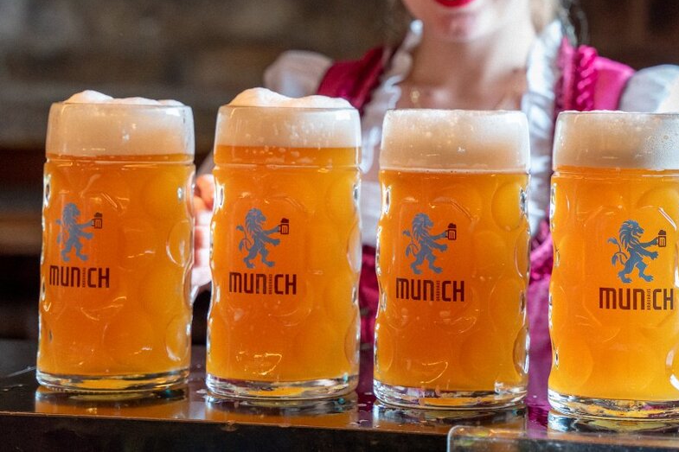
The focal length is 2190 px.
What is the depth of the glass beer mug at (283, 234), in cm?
143.3
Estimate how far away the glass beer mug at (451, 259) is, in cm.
140.7
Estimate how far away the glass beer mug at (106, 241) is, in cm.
145.8
